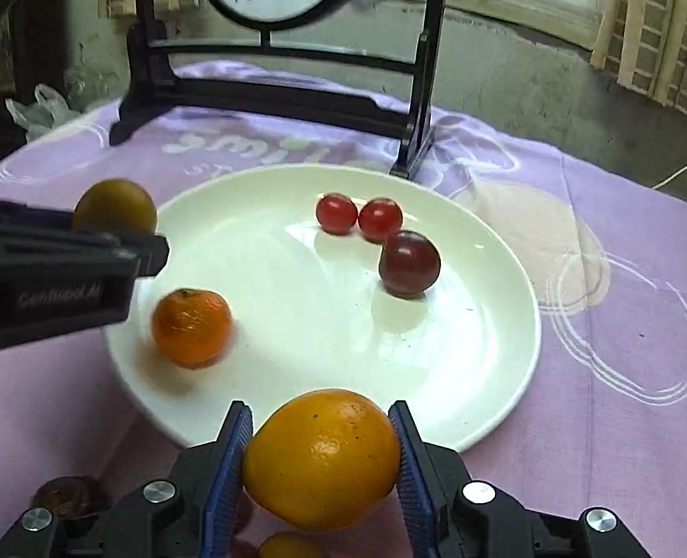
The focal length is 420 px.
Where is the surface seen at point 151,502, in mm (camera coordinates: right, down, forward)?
(-36, 42, 66)

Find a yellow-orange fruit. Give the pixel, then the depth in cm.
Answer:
(321, 459), 8.7 cm

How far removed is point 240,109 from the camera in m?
0.448

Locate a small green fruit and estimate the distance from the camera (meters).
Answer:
(292, 556), 0.137 meters

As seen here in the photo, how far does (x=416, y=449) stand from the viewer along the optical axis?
0.297ft

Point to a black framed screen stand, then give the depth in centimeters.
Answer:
(277, 86), 42.5 centimeters

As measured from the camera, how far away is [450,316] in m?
0.259

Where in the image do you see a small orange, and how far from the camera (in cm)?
(190, 325), 19.9 cm

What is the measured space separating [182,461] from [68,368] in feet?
0.577

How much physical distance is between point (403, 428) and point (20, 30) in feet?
5.350

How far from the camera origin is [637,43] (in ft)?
1.730

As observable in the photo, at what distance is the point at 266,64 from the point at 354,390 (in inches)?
42.44

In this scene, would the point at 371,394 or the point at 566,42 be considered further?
the point at 566,42

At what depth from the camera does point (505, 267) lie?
10.54 inches

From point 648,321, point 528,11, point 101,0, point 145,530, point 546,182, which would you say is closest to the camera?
point 145,530

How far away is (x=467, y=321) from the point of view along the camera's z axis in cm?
25.6

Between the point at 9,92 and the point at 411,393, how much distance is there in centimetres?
171.1

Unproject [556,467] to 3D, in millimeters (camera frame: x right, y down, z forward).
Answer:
(115, 97, 188)

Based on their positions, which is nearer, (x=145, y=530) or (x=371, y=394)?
(x=145, y=530)

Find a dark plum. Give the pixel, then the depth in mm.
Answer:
[408, 264], 254 mm

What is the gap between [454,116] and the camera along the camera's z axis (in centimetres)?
49.9

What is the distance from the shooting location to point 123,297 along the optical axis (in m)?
0.099
